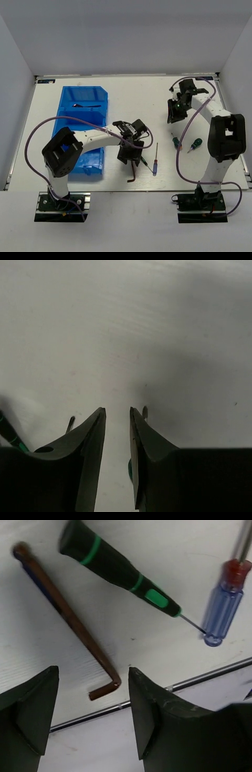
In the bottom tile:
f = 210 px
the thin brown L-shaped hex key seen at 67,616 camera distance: 14.0 cm.
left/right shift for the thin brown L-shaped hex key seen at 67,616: Left 1.7 cm.
